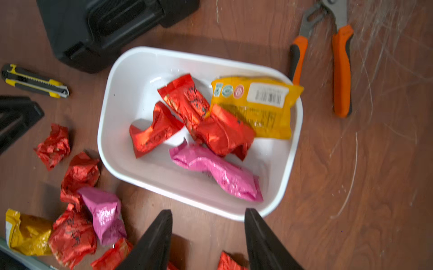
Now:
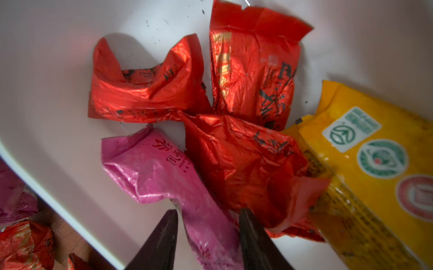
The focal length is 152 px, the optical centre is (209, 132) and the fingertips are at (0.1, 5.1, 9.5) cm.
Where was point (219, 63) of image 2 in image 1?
[171, 103]
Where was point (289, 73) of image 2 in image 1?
[193, 88]
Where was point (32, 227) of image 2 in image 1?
[127, 243]
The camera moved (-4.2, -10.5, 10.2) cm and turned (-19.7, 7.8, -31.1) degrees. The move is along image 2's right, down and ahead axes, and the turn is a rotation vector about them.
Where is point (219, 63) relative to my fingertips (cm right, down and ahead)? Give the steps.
Same point in image 1: (171, 103)
Lens distortion: small
With the camera's turn undone = (171, 103) rotated by (19.7, -7.8, 31.1) degrees = (182, 16)
Disparity in y = 16 − 63 = -47 px
Pixels from centre = 16 − 132 = -116 px
Depth = (focal length × move down − pixels from centre × move ahead) ÷ disparity = (152 × (-10.5) − (-116) × 10.2) ÷ (-47) = (-1596 − (-1183.2)) ÷ (-47) = -412.8 ÷ (-47) = 8.8 cm
Right of the camera ≈ 0.6 cm
Down from the camera ≈ -3.7 cm
From the fingertips = (right, down, depth) − fingertips = (0.6, -3.7, 8.8) − (0.1, 5.1, 9.5) = (0.5, -8.8, -0.7) cm
Would closing now pinch that exact spot? no
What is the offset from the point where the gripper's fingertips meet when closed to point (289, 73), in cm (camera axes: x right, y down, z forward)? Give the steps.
Same point in image 1: (193, 88)
Lens distortion: small, but non-square pixels can throw off triangulation
Estimated depth ≈ 9.2 cm
Right of the camera ≈ 4.9 cm
Down from the camera ≈ -3.4 cm
From the fingertips = (right, down, depth) − fingertips = (4.9, -3.4, 9.2) − (0.1, 5.1, 9.5) = (4.8, -8.5, -0.3) cm
Would closing now pinch that exact spot? no
